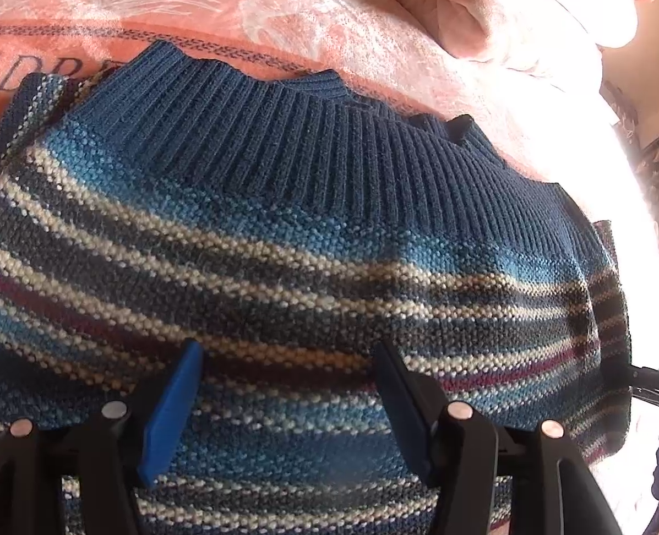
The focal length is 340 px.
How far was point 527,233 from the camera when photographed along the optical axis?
19.6 cm

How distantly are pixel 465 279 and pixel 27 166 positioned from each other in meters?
0.206

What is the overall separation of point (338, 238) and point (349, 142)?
6.0 cm

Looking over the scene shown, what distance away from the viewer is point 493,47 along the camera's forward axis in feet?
1.017

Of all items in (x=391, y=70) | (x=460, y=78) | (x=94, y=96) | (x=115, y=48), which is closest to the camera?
(x=94, y=96)

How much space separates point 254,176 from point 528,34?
426mm

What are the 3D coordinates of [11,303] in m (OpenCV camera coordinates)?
(-0.124, 0.015, 0.088)

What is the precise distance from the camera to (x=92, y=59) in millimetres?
157

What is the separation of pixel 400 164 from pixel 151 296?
0.455 feet

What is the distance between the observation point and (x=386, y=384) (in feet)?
0.355

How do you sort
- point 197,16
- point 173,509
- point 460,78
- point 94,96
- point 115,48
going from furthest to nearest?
1. point 460,78
2. point 197,16
3. point 115,48
4. point 94,96
5. point 173,509

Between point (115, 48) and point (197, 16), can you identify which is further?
point (197, 16)

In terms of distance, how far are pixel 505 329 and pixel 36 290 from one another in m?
0.215

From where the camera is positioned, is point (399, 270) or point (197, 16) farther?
point (197, 16)

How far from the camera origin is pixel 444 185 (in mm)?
178

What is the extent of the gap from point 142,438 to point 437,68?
38.1cm

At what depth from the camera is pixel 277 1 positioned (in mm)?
247

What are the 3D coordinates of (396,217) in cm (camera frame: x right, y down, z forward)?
(3.2, -2.3, 15.7)

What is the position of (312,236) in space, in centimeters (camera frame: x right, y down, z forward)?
(-0.7, -1.3, 14.2)

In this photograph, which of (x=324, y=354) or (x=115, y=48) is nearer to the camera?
(x=324, y=354)

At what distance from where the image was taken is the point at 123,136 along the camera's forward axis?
125 mm

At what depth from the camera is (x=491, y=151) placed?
25.5 cm

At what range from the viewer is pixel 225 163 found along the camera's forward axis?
143mm
